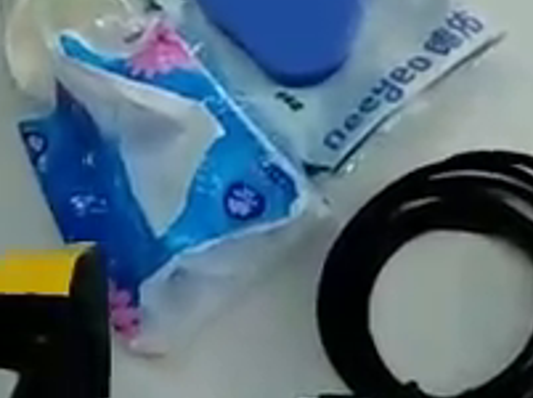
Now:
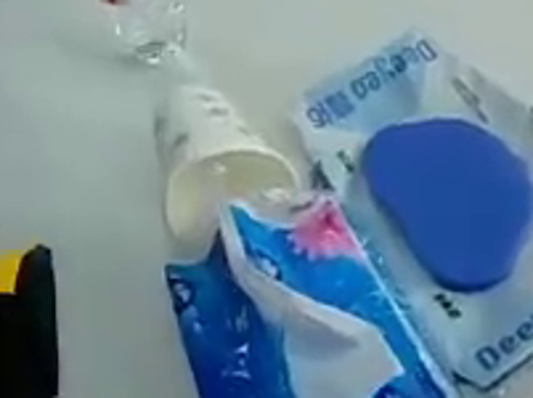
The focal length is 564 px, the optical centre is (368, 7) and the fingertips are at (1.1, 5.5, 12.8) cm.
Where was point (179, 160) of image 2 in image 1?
[13, 12]
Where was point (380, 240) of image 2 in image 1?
[218, 53]
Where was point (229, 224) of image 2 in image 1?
[59, 51]
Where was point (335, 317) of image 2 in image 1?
[160, 101]
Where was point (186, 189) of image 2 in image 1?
[25, 42]
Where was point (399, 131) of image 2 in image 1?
out of view
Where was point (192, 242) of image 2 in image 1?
[39, 93]
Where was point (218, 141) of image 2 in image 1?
out of view
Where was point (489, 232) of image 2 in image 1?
[320, 23]
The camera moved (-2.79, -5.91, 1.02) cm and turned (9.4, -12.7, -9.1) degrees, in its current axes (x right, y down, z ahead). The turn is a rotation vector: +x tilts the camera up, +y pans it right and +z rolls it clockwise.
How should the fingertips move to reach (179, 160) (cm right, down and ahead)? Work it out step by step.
Same point in image 1: (13, 12)
Lens distortion: too large to triangulate
Estimated depth ≈ 26.6 cm
Right of the camera ≈ -9.6 cm
Down from the camera ≈ 7.7 cm
Offset = (right, down, depth) - fingertips = (-9.6, 7.7, 26.6) - (1.1, 5.5, 12.8) = (-10.7, 2.2, 13.8) cm
Between the fingers? no
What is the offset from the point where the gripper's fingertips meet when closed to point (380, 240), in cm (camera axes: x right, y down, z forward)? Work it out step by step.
Same point in image 1: (218, 53)
Lens distortion: too large to triangulate
Estimated depth ≈ 27.3 cm
Right of the camera ≈ 0.6 cm
Down from the camera ≈ 12.0 cm
Offset = (right, down, depth) - fingertips = (0.6, 12.0, 27.3) - (1.1, 5.5, 12.8) = (-0.5, 6.5, 14.5) cm
Between the fingers? no
